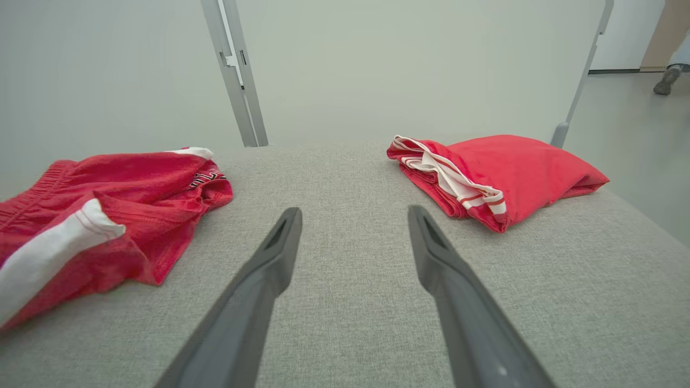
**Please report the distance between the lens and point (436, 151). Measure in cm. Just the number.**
31.5

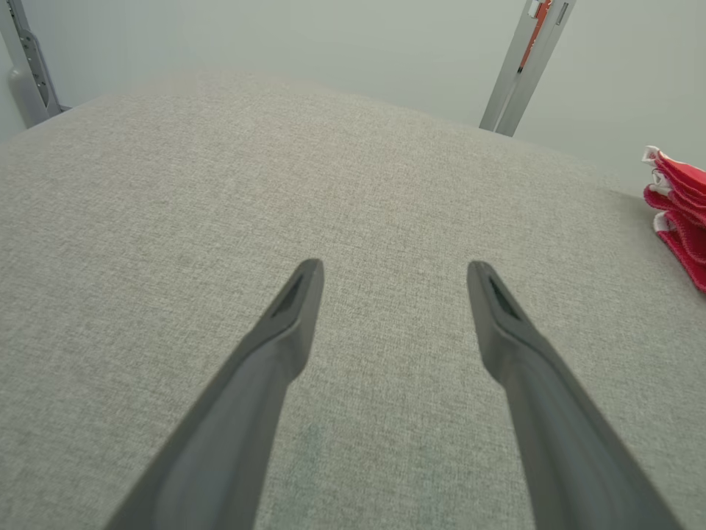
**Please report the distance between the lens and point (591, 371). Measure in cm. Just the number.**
18.4

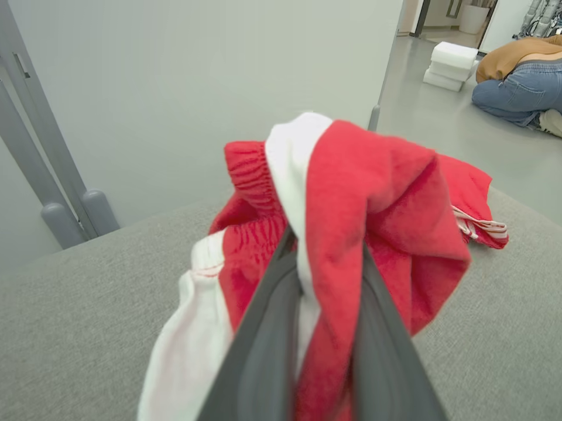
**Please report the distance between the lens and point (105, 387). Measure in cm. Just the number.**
22.9

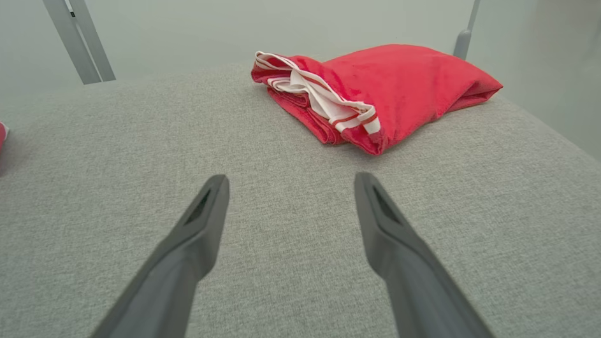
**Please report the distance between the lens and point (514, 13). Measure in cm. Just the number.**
222.8

